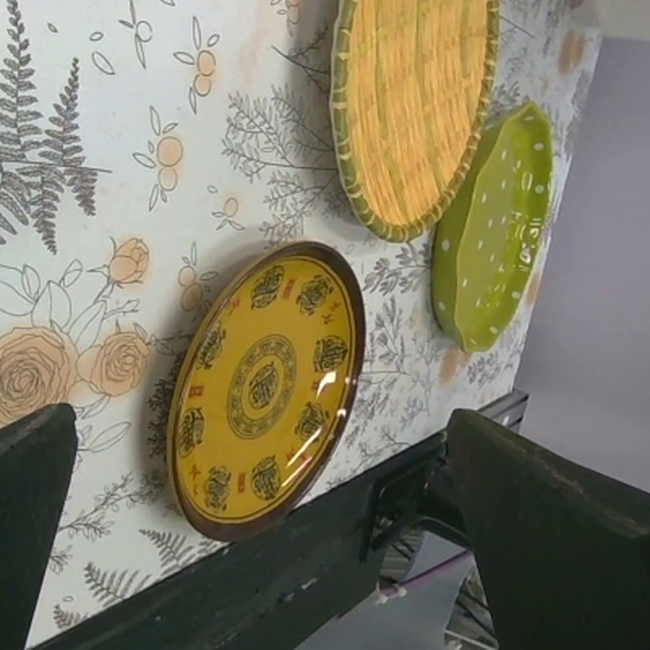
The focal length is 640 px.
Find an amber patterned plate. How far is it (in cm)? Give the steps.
Position in the image: (273, 362)
Edge pixels: (204, 532), (326, 248)
Size in the image = √((326 − 204)² + (532 − 248)²) = 309 px
Actual size ≈ 14.6 cm
Depth = focal length × actual size / size in the image = 640 × 14.6 / 309 = 30.2 cm
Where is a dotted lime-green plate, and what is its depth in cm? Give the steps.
Position in the image: (490, 232)
Edge pixels: (453, 337), (534, 104)
Size in the image = √((534 − 453)² + (337 − 104)²) = 247 px
Actual size ≈ 18.6 cm
Depth = focal length × actual size / size in the image = 640 × 18.6 / 247 = 48.2 cm
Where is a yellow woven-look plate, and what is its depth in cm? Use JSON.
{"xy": [417, 29], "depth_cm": 33.5}
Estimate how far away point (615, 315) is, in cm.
70.7
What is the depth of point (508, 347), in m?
0.68
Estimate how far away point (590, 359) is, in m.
0.73
